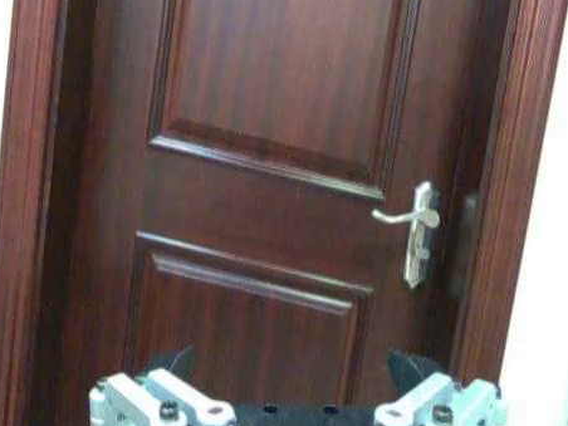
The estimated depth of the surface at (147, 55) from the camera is 28.4 inches.
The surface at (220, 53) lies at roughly 28.7 inches from the camera.
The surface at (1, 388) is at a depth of 25.6 inches.
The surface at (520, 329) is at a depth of 26.5 inches.
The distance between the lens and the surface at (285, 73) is 29.0 inches.
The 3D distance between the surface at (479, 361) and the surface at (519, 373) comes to 3.1 inches.
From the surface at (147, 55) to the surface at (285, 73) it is 9.6 inches.
